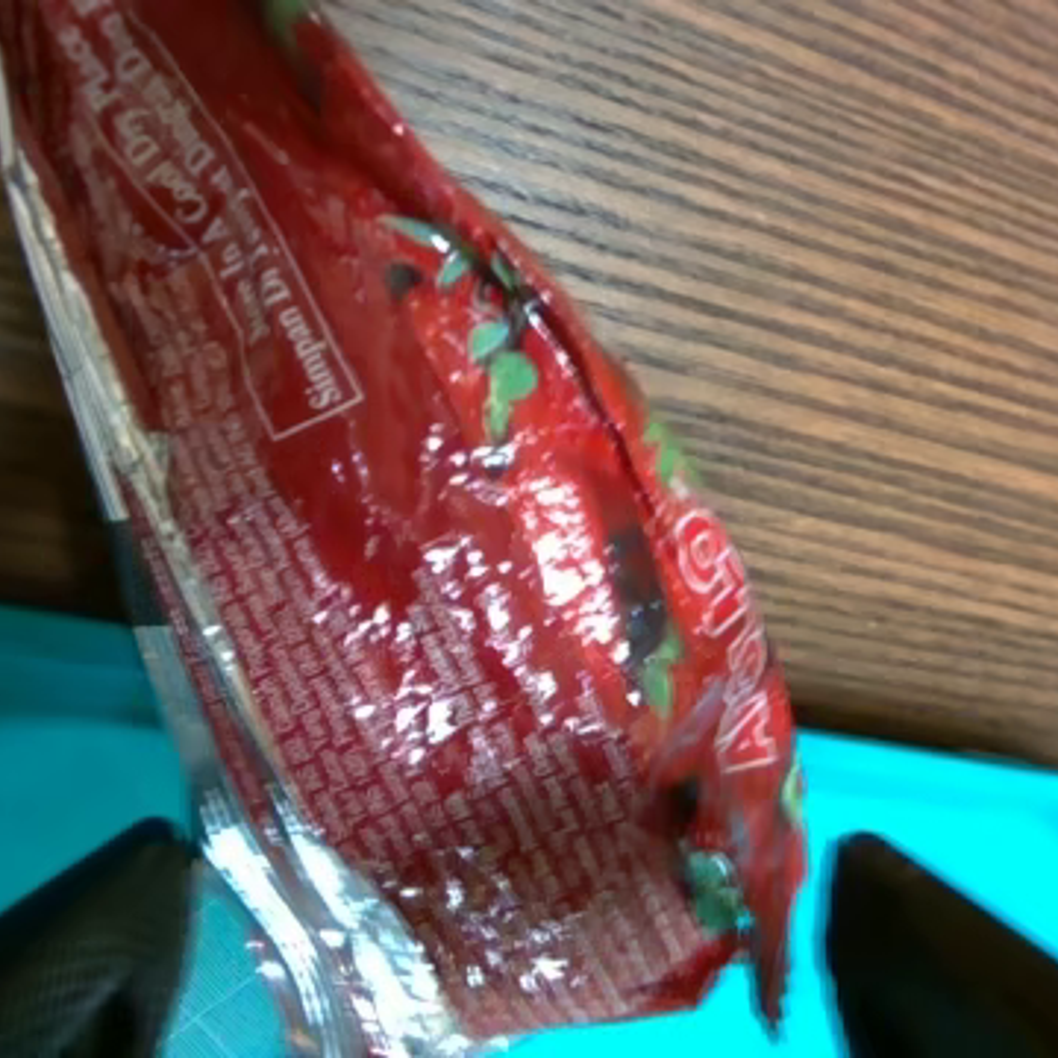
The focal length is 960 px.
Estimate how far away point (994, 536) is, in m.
0.148
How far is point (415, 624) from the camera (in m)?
0.072
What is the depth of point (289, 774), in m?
0.075
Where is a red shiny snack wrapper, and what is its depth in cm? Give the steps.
Pixel: (395, 474)
Edges: (158, 588), (646, 417)
Apparent span = sqrt((646 - 158)^2 + (588 - 417)^2) = 517 px
Physical span ≈ 4.0 cm
Distance = focal length * physical span / apparent span = 960 * 4.0 / 517 = 7.4 cm
